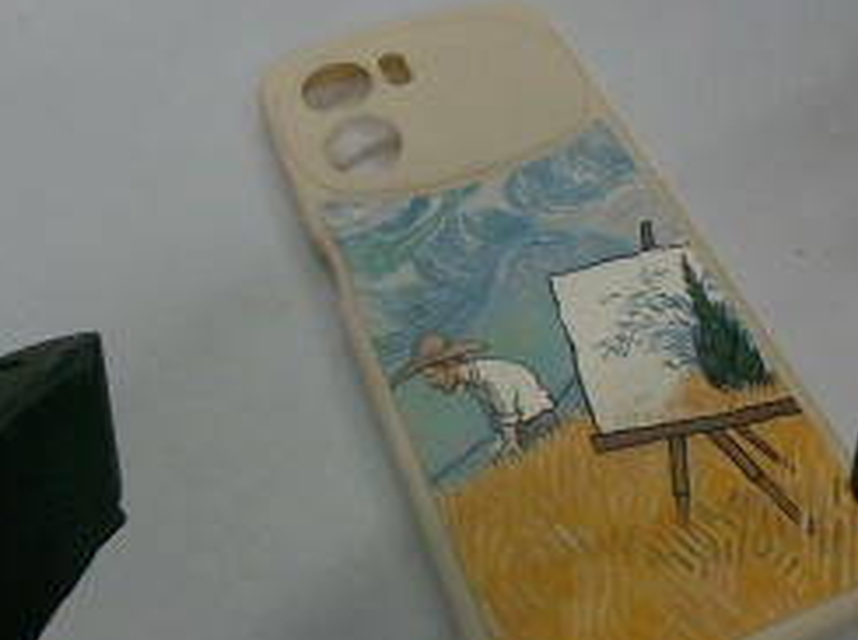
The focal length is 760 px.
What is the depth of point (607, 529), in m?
0.137
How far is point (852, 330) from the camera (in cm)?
17.0
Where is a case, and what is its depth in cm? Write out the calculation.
Location: (558, 368)
Opposite edges: (382, 426), (719, 270)
Apparent span = √((719 − 382)² + (426 − 270)²) = 371 px
Physical span ≈ 8.1 cm
Distance from the camera = focal length × physical span / apparent span = 760 × 8.1 / 371 = 16.6 cm
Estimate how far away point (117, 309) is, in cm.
17.1
